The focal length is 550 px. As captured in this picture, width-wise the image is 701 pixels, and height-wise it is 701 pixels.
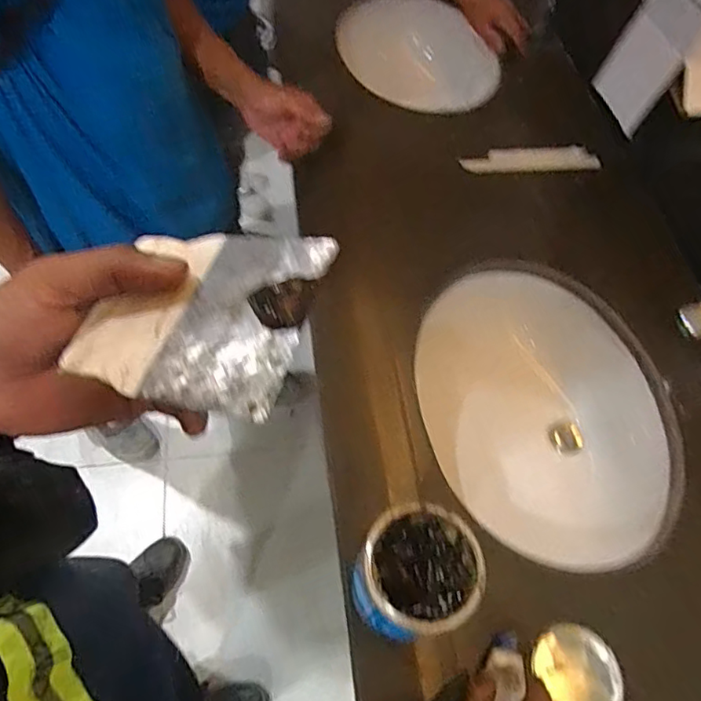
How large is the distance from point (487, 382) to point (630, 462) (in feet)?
0.796

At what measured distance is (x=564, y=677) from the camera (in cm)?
56.2

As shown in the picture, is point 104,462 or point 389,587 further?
point 104,462

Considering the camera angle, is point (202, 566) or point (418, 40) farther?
point (202, 566)

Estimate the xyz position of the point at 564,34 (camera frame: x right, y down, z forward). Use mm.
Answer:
(427, -630, 1116)

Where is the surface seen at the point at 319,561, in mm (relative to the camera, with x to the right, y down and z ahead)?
(-78, 522, 1359)

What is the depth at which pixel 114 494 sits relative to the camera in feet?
4.591

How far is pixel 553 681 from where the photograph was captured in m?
0.559

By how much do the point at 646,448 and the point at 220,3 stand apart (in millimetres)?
1229

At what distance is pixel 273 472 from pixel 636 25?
3.956 feet

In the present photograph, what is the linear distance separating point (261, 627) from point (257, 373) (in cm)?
126.8

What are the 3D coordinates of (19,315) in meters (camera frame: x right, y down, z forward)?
(-0.144, -0.015, 0.236)

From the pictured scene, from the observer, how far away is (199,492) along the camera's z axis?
1.451 metres

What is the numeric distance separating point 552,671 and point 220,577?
3.163 ft

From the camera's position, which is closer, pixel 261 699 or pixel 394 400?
pixel 394 400

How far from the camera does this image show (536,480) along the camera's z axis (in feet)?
2.954

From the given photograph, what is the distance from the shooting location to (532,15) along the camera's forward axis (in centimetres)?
112.0

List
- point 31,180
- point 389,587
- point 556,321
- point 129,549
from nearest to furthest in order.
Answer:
point 389,587 → point 31,180 → point 556,321 → point 129,549

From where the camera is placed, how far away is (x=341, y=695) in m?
1.238

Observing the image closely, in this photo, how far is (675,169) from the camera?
91.1 cm

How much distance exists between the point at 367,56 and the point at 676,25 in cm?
68.7

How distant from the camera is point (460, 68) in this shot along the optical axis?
50.63 inches

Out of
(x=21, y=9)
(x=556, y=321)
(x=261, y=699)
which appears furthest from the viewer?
(x=261, y=699)
